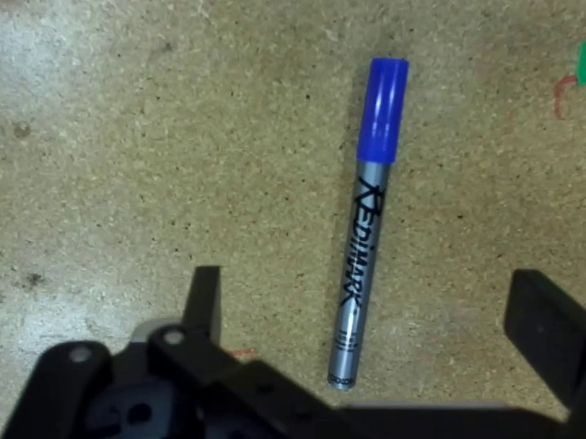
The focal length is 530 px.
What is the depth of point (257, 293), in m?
0.254
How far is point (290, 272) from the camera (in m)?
0.252
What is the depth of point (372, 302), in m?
0.258
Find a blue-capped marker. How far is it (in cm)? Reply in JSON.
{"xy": [365, 223], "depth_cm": 23.1}
